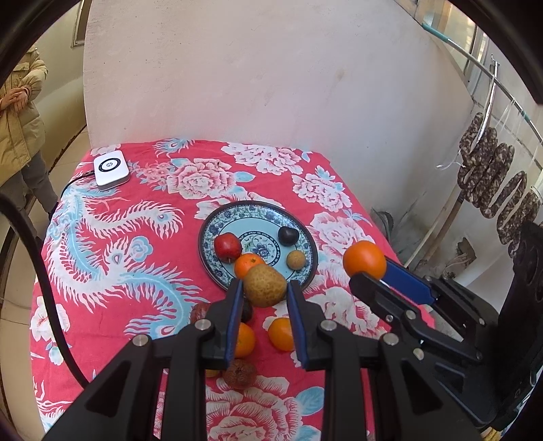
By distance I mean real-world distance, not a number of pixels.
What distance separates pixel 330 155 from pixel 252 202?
1.150 ft

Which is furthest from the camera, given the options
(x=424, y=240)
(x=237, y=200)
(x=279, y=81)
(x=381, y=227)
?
(x=381, y=227)

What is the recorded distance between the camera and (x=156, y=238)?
231mm

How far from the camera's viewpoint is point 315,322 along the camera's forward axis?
8.1cm

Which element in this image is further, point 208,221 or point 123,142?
point 123,142

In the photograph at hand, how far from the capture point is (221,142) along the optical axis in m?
0.406

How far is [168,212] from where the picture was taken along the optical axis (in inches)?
10.16

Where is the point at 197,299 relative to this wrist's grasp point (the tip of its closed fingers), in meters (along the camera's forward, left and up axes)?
(0.069, 0.067, -0.035)

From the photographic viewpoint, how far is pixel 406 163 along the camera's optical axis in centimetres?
63.6

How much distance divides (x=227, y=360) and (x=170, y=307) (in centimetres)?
14.7

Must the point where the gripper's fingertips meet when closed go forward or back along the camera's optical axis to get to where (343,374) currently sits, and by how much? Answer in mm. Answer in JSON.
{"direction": "back", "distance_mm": 80}

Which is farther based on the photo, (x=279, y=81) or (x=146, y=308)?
(x=279, y=81)

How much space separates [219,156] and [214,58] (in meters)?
0.196

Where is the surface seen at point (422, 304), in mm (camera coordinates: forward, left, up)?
(118, -124, -56)

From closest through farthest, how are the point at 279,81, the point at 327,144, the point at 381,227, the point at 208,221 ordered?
the point at 208,221, the point at 279,81, the point at 327,144, the point at 381,227

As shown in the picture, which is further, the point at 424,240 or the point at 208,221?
the point at 424,240

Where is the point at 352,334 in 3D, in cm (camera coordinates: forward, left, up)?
(7.0, -3.6, -4.1)

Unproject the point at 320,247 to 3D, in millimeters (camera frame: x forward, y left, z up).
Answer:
(291, -84, -22)

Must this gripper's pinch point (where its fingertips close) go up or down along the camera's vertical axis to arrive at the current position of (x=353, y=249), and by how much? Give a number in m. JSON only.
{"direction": "up", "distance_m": 0.023}

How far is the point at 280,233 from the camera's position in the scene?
0.868 ft

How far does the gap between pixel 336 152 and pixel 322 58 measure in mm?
271

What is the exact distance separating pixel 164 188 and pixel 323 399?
1.132 ft

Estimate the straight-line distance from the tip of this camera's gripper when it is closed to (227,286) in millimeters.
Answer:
85

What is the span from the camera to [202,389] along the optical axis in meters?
0.050

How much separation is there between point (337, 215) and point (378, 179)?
18.14 inches

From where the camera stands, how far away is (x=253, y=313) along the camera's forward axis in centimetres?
20.6

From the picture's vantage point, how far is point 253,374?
145 millimetres
